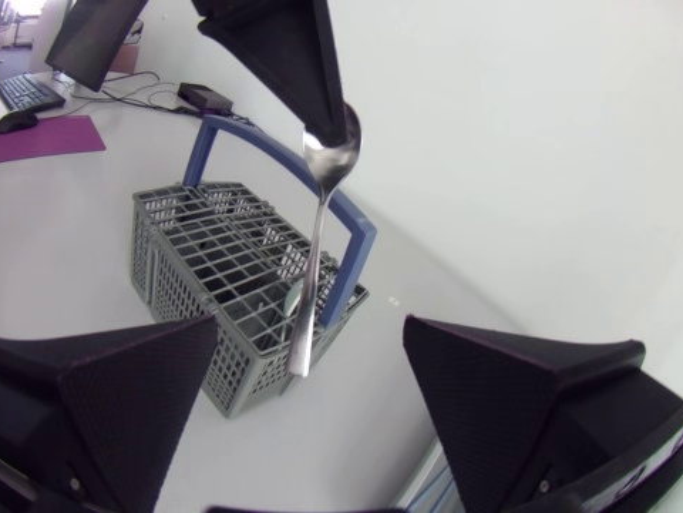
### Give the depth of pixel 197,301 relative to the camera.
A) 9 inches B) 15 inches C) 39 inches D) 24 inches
A

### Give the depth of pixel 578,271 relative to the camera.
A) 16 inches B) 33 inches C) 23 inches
C

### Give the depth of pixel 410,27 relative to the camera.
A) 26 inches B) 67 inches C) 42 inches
A

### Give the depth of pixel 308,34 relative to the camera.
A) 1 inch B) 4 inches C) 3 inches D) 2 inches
B

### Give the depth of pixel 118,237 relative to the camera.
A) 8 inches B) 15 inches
B

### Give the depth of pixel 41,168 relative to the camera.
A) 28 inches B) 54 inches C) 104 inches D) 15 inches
D

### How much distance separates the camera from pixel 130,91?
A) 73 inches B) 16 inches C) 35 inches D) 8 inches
C

